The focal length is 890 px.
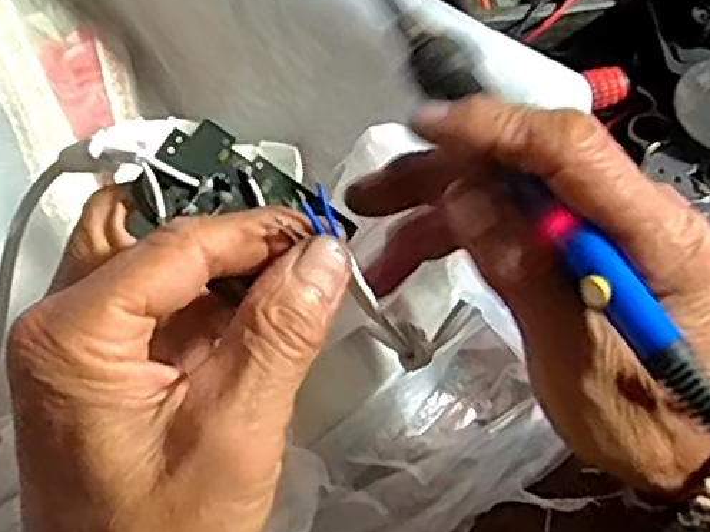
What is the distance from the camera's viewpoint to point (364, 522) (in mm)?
370

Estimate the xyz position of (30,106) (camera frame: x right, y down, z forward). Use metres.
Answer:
(-0.157, -0.078, 0.418)

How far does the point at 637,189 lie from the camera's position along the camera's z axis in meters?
0.242

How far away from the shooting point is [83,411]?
0.220 m

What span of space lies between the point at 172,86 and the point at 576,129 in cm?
27.3

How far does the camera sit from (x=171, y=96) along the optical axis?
0.458m

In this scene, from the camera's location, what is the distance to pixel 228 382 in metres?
0.227

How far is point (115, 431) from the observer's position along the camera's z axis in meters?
0.220

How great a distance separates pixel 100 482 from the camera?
0.216m

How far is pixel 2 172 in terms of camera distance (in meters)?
0.381

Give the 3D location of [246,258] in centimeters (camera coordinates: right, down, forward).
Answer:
(-3.0, -0.3, 24.5)

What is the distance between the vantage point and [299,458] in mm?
331

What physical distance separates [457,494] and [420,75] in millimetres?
177

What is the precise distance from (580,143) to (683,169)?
241 millimetres

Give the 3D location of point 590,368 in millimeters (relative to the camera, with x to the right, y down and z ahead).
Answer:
(65, 27, 255)
